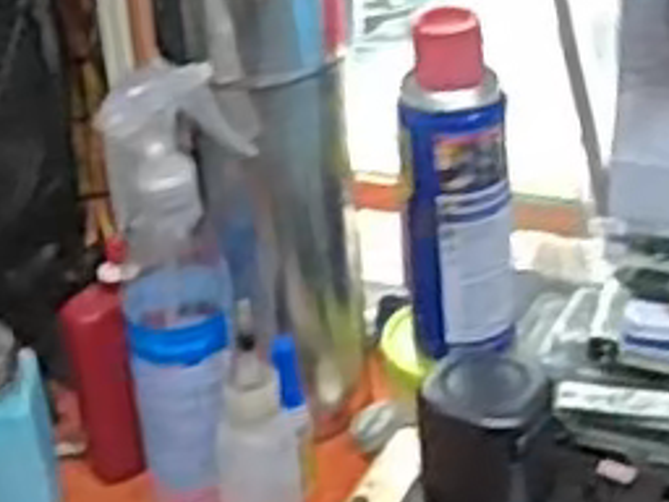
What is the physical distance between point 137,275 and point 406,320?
0.500 feet

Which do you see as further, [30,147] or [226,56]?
[30,147]

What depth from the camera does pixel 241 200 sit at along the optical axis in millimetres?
680

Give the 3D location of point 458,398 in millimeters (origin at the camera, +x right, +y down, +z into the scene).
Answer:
(52, 61, 626)

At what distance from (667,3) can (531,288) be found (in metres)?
0.17

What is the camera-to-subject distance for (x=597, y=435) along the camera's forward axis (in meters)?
0.66

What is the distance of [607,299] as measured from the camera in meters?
0.68

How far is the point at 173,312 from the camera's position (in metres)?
0.66

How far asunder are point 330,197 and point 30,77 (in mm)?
162

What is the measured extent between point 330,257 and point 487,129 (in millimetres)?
109

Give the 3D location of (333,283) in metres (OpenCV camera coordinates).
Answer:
(-0.001, 0.016, 0.724)

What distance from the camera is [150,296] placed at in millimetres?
657

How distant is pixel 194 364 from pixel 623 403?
0.19m

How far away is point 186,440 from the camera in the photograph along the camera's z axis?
0.67 m

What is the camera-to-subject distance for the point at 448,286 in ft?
2.27

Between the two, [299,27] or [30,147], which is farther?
[30,147]

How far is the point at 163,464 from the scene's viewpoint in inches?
26.94

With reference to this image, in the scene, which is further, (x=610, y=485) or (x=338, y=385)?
(x=338, y=385)

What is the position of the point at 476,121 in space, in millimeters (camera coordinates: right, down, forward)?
(63, -57, 654)

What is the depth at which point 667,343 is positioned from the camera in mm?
655

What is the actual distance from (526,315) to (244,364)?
0.16 meters
